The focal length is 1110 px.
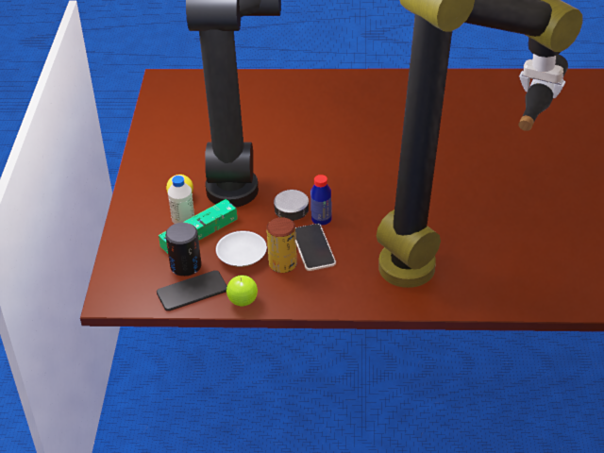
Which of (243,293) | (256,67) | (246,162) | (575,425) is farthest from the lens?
(256,67)

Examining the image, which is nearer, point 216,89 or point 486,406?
point 216,89

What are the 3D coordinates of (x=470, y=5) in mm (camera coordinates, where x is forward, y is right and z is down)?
(2127, 324, -425)

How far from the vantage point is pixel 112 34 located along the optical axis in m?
5.093

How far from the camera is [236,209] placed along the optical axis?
2709 mm

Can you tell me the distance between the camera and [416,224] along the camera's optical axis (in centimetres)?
244.6

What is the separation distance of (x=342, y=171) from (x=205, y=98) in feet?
1.665

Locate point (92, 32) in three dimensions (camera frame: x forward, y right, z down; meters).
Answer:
(5.110, -0.969, -0.895)

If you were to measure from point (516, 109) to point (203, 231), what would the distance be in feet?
3.171

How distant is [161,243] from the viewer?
264.5 cm

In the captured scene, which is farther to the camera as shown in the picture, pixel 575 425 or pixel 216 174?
pixel 575 425

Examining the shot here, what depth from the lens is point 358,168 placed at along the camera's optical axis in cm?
286.8

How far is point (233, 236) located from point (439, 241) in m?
0.499

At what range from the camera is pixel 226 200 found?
8.948ft

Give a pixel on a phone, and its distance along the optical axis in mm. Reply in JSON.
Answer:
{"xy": [192, 290], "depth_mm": 2540}

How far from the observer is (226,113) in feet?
8.509

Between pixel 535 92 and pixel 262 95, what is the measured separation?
0.888 metres

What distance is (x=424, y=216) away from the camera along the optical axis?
8.016ft
